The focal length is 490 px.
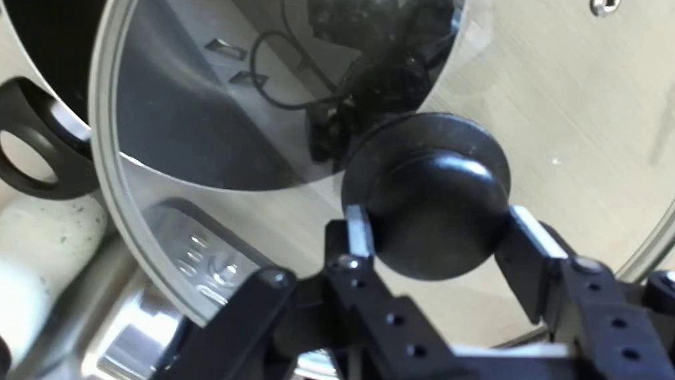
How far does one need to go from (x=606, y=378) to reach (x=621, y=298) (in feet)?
0.113

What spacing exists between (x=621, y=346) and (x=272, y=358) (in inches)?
2.85

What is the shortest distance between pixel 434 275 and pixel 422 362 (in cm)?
8.1

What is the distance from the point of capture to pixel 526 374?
92mm

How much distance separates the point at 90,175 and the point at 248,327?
0.285 metres

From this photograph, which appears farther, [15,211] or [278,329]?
[15,211]

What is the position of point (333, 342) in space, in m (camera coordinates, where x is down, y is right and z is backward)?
(0.038, -0.001, -0.122)

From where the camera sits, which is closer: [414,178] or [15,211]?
[414,178]

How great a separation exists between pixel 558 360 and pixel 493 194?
0.067m

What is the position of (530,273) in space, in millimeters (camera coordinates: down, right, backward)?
(24, 56, -143)

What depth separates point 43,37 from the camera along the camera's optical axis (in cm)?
31.6

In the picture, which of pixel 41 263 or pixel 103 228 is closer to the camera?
pixel 41 263

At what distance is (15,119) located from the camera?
1.034 ft

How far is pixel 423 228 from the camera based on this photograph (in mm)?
158

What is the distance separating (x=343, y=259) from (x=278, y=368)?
1.22 inches

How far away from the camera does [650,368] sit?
8.4 cm

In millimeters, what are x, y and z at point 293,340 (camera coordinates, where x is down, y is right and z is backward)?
(35, -10, -115)

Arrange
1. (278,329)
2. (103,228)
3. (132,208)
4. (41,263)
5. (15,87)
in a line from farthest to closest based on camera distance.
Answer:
(103,228) > (41,263) > (15,87) > (132,208) > (278,329)

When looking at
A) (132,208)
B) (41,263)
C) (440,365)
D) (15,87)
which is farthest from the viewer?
(41,263)

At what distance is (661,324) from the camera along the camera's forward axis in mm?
115

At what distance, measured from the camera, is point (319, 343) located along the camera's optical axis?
0.119m

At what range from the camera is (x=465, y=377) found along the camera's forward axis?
0.262 feet

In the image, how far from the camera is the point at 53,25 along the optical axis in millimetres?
324
